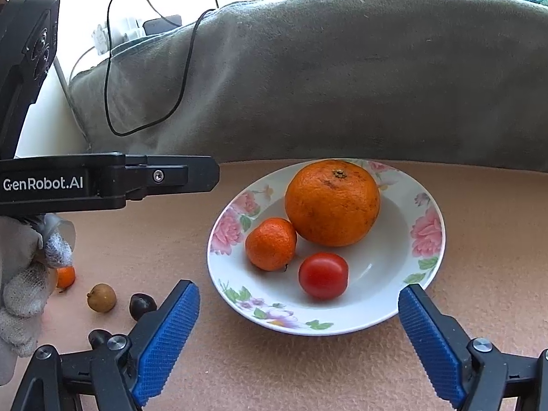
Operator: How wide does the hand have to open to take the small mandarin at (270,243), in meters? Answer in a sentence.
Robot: The span of the small mandarin at (270,243) from edge to edge is 0.039 meters.
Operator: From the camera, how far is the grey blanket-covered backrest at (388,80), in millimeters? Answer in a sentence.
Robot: The z-distance from the camera to the grey blanket-covered backrest at (388,80) is 222 millimeters.
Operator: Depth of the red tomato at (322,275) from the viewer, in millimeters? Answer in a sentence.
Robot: The estimated depth of the red tomato at (322,275) from the camera is 178 millimeters.
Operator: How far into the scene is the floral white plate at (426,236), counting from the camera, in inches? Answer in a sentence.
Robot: The range from the camera to the floral white plate at (426,236) is 7.4 inches.
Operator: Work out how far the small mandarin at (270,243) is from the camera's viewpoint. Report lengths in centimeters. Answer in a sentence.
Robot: The small mandarin at (270,243) sits 19.9 centimeters from the camera.
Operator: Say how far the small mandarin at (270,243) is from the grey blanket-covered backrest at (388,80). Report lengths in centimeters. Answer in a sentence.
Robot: The segment joining the small mandarin at (270,243) and the grey blanket-covered backrest at (388,80) has a length of 17.1 centimeters.
